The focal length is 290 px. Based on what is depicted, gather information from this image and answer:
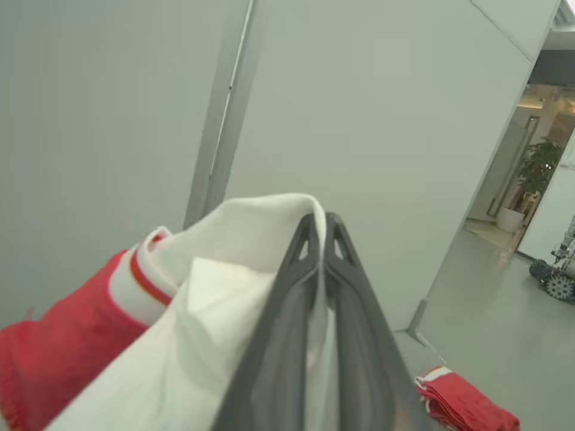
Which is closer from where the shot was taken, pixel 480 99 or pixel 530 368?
pixel 480 99

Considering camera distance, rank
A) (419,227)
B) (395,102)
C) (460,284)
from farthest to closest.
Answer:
(460,284)
(419,227)
(395,102)

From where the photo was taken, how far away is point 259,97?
0.545m

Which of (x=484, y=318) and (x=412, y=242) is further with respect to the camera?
(x=484, y=318)

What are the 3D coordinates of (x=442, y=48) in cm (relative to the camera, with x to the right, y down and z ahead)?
(37.7, -40.7, 67.1)

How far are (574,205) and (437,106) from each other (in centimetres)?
311.0

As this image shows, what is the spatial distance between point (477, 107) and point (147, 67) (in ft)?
2.742

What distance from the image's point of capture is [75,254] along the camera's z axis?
1.699 ft

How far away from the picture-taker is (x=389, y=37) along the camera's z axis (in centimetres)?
60.6

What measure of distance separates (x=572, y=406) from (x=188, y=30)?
1882 mm

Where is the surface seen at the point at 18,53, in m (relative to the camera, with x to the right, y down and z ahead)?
(-0.333, -0.200, 0.363)

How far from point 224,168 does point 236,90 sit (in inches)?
5.65

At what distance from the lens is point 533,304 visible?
2043mm

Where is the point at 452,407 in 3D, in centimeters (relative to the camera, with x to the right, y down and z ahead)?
(25.9, 30.4, 44.0)

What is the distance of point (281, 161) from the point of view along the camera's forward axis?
24.51 inches

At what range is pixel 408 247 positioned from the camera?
0.913 meters

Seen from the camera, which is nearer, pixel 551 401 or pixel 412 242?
pixel 412 242

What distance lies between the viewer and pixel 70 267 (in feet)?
1.719

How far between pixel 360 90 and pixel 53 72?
20.95 inches

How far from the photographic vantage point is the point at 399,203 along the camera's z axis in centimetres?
81.9

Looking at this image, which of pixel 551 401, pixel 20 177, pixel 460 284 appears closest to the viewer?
pixel 20 177

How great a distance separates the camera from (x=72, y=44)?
384 mm

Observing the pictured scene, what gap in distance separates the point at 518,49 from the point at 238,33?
32.75 inches
